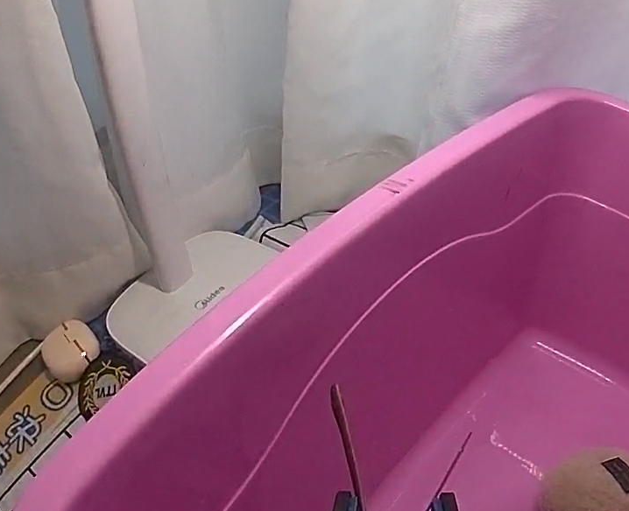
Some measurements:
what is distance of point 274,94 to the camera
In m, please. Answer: I'd estimate 0.430 m.
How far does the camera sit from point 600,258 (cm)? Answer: The depth is 28.8 cm.
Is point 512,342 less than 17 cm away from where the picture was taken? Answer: No.
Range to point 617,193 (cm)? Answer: It's 26.6 cm away.
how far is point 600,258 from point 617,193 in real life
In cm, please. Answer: Around 4.3 cm.
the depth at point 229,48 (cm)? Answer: It's roughly 38.0 cm from the lens.
